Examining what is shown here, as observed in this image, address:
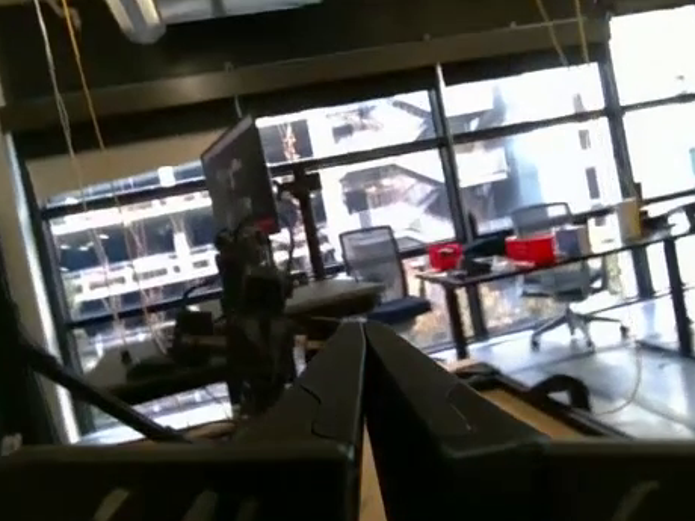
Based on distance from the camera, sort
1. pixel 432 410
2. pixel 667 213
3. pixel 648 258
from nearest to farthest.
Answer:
pixel 432 410
pixel 667 213
pixel 648 258

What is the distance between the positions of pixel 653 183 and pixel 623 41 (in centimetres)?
125.9

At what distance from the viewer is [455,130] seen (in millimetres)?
4061

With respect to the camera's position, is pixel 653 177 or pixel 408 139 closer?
pixel 408 139

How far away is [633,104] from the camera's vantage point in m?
4.387

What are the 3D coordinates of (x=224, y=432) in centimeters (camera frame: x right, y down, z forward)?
(-20.3, 28.2, 79.2)

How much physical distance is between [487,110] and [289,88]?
1644 millimetres

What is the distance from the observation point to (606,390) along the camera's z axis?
10.108ft

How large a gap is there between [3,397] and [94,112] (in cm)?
334.1

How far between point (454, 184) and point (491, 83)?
912 mm

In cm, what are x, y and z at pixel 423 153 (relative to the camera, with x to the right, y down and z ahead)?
(60.8, -86.6, 400.1)

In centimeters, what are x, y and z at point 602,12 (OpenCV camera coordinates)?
(210.9, -206.2, 416.5)

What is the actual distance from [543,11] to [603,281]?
7.344ft

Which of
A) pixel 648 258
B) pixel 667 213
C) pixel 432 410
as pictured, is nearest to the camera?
pixel 432 410

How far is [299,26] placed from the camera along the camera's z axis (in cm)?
368.5

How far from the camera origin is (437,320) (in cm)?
378.8

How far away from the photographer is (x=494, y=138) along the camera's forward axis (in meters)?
4.129

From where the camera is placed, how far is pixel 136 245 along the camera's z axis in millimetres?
3611

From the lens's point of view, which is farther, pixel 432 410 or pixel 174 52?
pixel 174 52

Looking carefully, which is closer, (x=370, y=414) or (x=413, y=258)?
(x=370, y=414)

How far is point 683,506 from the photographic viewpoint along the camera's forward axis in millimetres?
38

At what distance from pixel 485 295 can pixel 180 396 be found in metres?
3.334

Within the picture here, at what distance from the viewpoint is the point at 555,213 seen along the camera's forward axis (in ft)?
11.382
